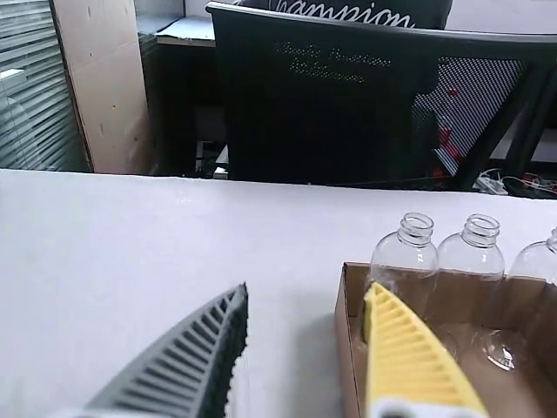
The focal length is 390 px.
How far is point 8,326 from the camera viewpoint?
11.60 inches

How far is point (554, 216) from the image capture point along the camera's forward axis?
462mm

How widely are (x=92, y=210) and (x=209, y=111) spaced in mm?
1557

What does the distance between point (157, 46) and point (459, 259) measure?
1550 mm

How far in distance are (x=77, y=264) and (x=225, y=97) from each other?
0.364 m

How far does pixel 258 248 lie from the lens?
387 mm

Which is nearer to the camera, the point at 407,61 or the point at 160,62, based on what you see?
the point at 407,61

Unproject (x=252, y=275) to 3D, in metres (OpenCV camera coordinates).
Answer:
(-0.022, 0.058, 0.353)

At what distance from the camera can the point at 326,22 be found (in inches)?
19.26

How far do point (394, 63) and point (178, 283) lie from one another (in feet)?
1.328

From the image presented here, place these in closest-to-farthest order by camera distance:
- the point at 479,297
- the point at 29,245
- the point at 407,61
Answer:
the point at 479,297
the point at 29,245
the point at 407,61

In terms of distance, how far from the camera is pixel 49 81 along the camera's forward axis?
0.945 meters

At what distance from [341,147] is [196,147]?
4.836 ft

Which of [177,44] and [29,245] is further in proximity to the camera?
[177,44]

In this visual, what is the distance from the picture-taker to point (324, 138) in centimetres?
65.0

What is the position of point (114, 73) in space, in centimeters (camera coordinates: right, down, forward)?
(-48.5, -40.9, 117.3)

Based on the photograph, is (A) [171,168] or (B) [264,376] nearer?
(B) [264,376]

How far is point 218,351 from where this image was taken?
94 millimetres

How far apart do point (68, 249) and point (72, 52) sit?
776 millimetres

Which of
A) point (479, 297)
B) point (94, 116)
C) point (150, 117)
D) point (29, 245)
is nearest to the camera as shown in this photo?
point (479, 297)

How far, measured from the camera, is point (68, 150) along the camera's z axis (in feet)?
3.429

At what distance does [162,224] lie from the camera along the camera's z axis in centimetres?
41.6

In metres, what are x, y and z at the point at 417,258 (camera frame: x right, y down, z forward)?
(0.084, 0.028, 0.237)
